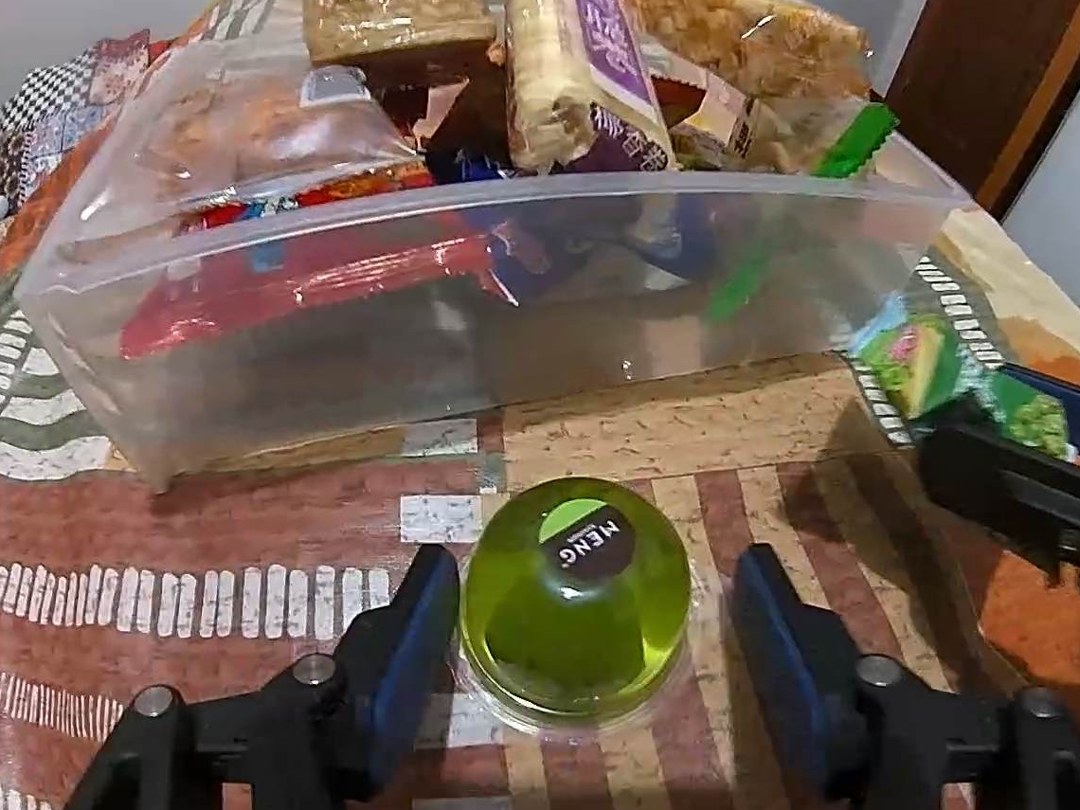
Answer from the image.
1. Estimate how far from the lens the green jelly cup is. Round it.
9 centimeters or so.
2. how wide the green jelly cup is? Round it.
Something like 4 centimeters.
